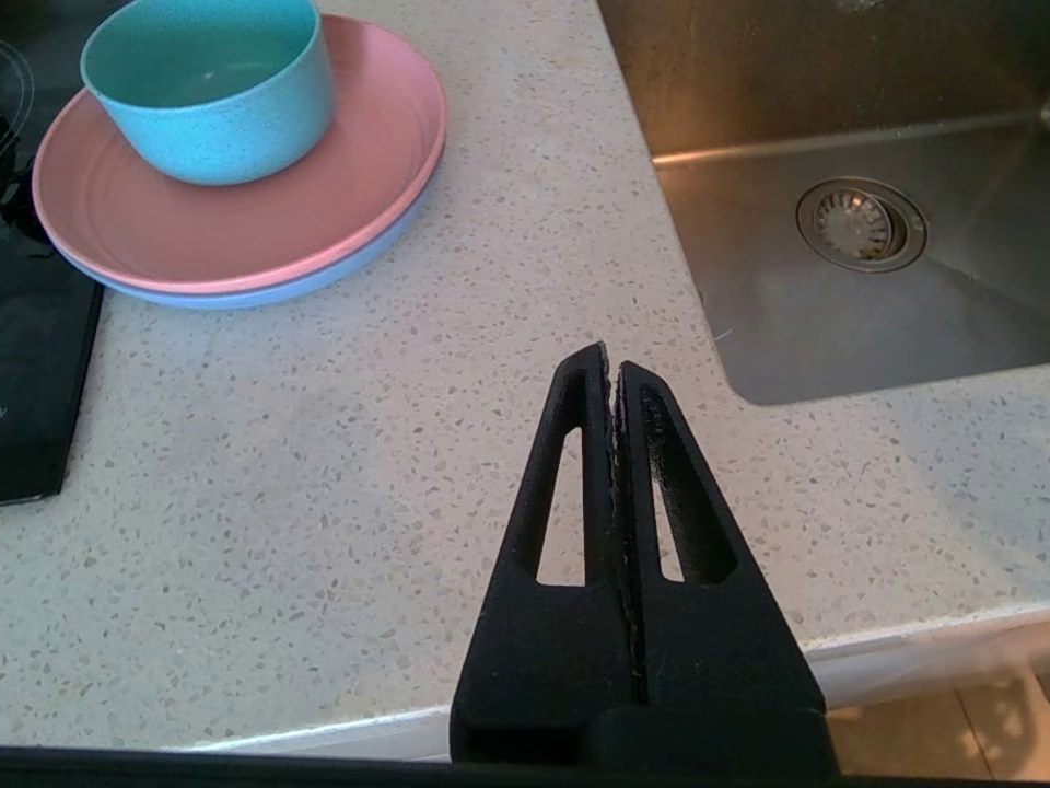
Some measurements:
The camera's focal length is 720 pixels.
Operator: For the longest reach from an image edge to the sink drain, should the arm enter from the left or right edge?
Robot: Left
Operator: In standard image coordinates, is the x value of the teal bowl @ x=206, y=69 greater than half the image width?
Robot: No
